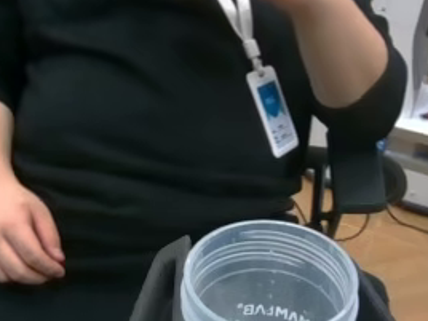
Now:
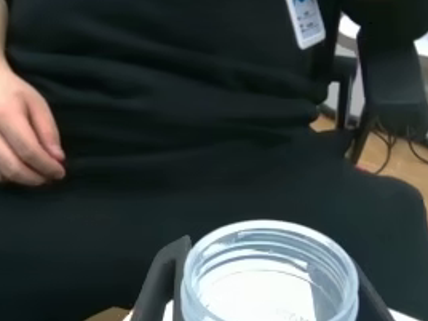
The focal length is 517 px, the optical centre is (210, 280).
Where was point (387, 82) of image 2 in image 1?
[352, 180]
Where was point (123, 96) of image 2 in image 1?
[117, 205]
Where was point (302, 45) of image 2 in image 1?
[277, 154]
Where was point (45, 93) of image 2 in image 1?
[47, 200]
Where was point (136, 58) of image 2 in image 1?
[128, 172]
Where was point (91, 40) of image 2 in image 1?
[89, 157]
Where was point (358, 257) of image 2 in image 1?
out of view
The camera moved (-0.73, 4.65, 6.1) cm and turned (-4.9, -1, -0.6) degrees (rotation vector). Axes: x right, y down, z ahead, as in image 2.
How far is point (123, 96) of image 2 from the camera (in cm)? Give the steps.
Match in image 1: (117, 205)
Lens distortion: small
Corrected for the turn = (117, 205) rotated by (4.9, 1, 0.6) degrees = (126, 159)
Parallax in y = 159 - 96 = 63 px
Pixels from centre = 159 - 280 = -121 px
Depth = (focal length * move down - pixels from centre * move ahead) / parallax = (517 * 4.65 - (-121) * 6.1) / 63 = (2404.05 - (-738.1)) / 63 = 3142.15 / 63 = 49.9 cm
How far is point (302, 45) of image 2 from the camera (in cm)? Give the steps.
Match in image 1: (277, 154)
Lens distortion: small
Corrected for the turn = (277, 154) rotated by (4.9, 1, 0.6) degrees = (290, 106)
Parallax in y = 106 - 45 = 61 px
Pixels from centre = 106 - 280 = -174 px
Depth = (focal length * move down - pixels from centre * move ahead) / parallax = (517 * 4.65 - (-174) * 6.1) / 61 = (2404.05 - (-1061.4)) / 61 = 3465.45 / 61 = 56.8 cm
